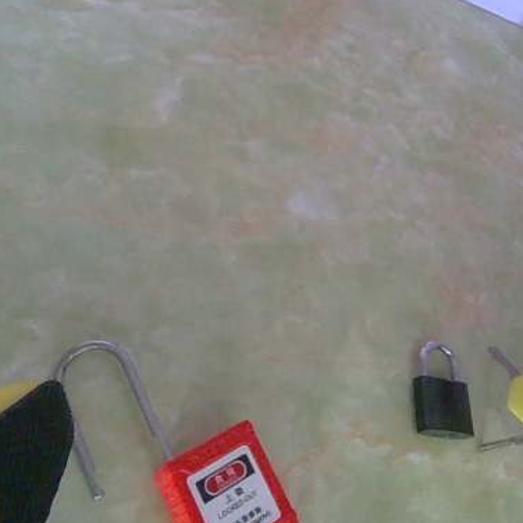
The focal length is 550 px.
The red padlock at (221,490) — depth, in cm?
That's 20.5cm.
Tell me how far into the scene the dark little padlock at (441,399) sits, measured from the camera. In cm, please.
Maybe 28.4cm.
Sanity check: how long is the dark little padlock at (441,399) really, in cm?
Probably 5.5cm.
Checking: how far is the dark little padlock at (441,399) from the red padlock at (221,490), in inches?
Looks like 5.0in.
